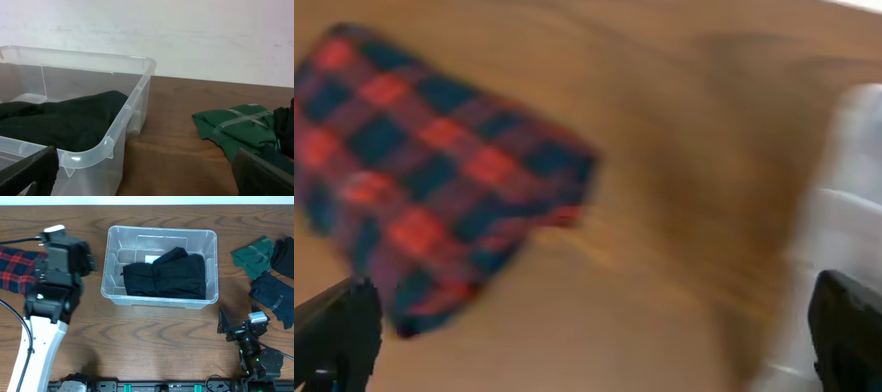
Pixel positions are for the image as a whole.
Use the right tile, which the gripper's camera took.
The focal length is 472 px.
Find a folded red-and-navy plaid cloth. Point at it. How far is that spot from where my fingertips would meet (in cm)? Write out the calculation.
Where the fingertips would meet: pixel (581, 298), depth ≈ 9.5 cm
Folded red-and-navy plaid cloth: pixel (422, 183), depth ≈ 38.0 cm
Ahead = object depth − fingertip depth = 38.0 − 9.5 = 28.5 cm
Right of the fingertips ≈ -13.2 cm
Down from the fingertips ≈ 0.8 cm
Distance = √(ahead² + right² + down²) = √(28.5² + (-13.2)² + 0.8²) = 31.4 cm
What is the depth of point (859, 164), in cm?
34.7
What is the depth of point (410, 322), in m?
0.333
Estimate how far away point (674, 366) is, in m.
0.348
